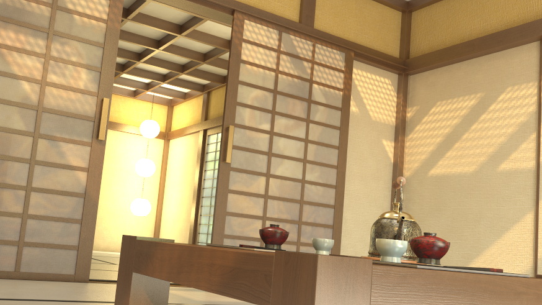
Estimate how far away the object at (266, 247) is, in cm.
193.3
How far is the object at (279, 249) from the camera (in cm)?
183.9
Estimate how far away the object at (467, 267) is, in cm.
130.9
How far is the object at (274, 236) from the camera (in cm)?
181.4
